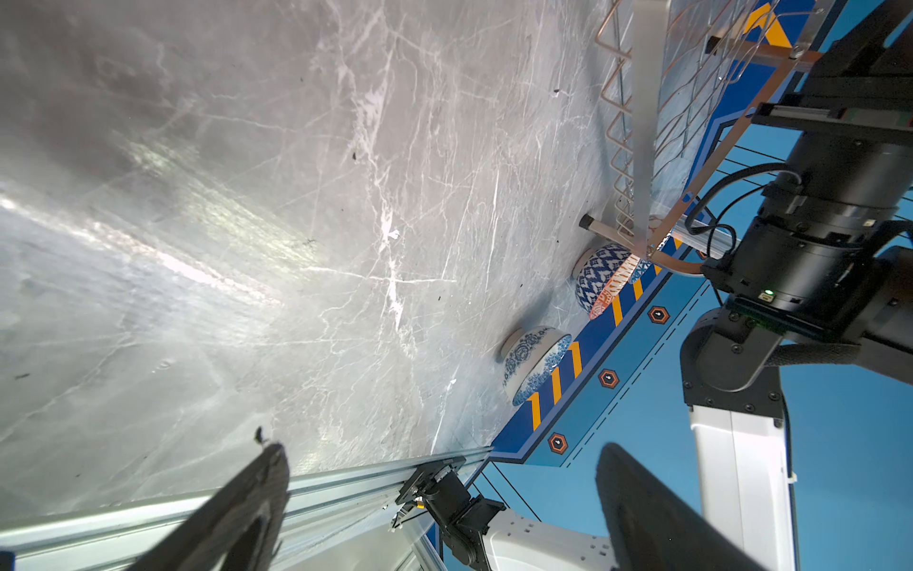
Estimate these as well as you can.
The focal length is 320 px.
| fingertips to the floral bowl at column 534, row 349 along approach axis | 25.9 centimetres |
| the floral bowl at column 534, row 349 sideways distance from gripper | Right: 11.6 centimetres |
